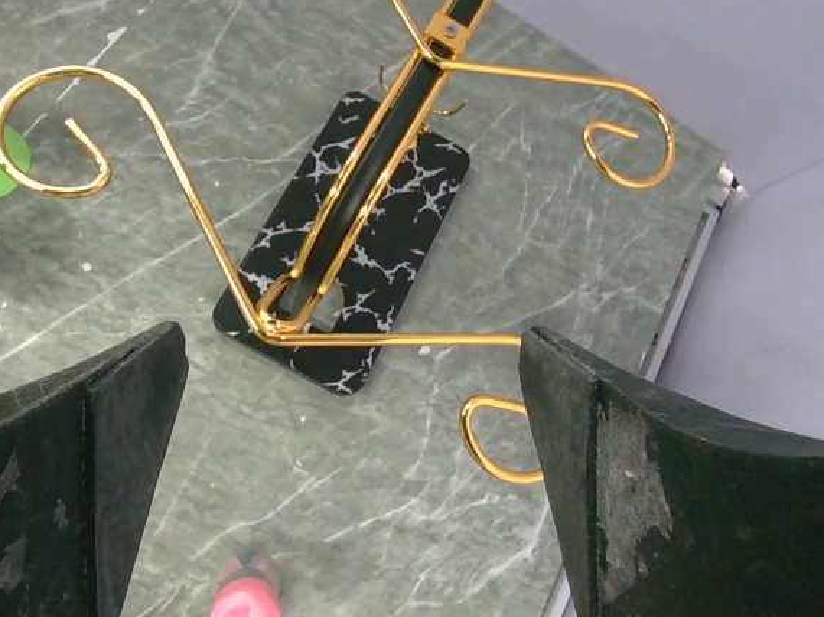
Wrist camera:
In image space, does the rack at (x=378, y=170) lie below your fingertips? No
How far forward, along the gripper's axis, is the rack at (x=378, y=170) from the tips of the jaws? 10.3 cm
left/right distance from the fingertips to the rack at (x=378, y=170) Right 0.5 cm
